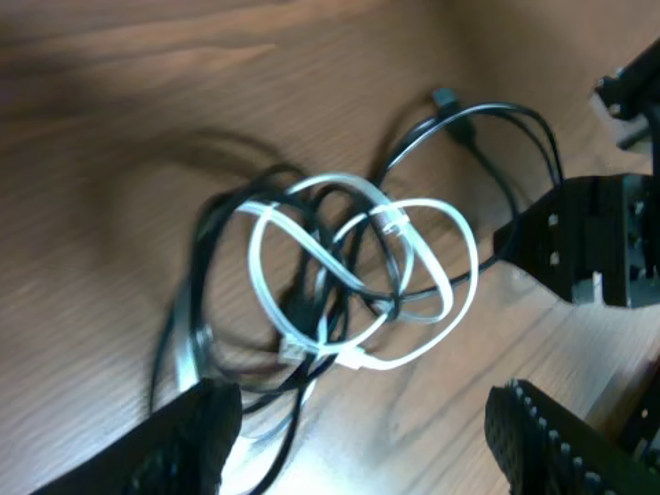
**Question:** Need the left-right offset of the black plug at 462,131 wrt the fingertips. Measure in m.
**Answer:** right 0.069 m

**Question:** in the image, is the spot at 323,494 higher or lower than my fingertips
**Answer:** lower

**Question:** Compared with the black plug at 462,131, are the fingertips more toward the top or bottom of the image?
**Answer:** bottom

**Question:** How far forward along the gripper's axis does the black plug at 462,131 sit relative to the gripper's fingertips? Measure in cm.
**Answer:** about 25.1 cm

